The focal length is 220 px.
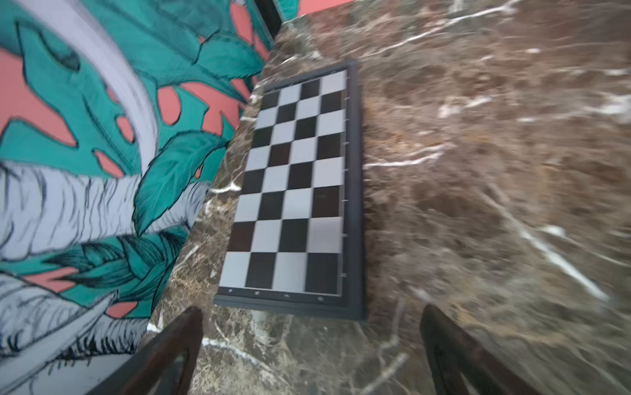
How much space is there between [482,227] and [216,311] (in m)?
0.255

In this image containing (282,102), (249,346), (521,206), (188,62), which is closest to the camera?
(521,206)

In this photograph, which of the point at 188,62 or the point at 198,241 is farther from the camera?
the point at 188,62

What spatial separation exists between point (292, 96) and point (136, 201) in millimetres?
226

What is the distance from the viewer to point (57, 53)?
204 millimetres

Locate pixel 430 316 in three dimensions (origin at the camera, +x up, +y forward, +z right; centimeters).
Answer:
(-4.7, 8.8, 4.8)

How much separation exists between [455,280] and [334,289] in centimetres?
9.2

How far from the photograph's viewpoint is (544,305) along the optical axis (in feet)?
0.471

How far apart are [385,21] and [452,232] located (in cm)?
30.3

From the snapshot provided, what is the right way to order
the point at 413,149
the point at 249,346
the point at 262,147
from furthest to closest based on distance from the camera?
1. the point at 262,147
2. the point at 413,149
3. the point at 249,346

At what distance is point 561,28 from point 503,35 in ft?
0.147

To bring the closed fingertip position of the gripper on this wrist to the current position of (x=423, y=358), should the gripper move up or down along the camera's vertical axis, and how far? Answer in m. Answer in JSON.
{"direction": "down", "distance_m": 0.059}

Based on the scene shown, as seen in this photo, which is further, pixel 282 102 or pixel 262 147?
pixel 282 102

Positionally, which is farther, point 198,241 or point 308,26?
point 308,26

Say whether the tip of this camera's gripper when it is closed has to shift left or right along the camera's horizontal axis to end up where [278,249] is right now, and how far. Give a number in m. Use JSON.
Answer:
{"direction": "left", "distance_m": 0.027}

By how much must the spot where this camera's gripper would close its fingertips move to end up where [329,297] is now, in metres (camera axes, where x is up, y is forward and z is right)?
(-0.020, 0.063, 0.014)

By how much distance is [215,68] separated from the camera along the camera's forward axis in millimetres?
357

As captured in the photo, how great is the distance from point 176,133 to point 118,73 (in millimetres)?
84

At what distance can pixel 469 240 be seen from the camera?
0.174 metres

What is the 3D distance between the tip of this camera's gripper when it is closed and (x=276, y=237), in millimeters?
105

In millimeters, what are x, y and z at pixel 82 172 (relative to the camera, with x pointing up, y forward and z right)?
(18, 227, -233)

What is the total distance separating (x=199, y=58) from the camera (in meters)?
0.332

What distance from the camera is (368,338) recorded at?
0.171 m

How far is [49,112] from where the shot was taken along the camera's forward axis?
8.00 inches

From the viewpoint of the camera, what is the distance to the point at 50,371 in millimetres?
218

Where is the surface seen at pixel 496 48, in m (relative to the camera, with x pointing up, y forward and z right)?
(0.143, 0.237, 0.200)

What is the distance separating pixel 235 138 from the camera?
0.342 metres
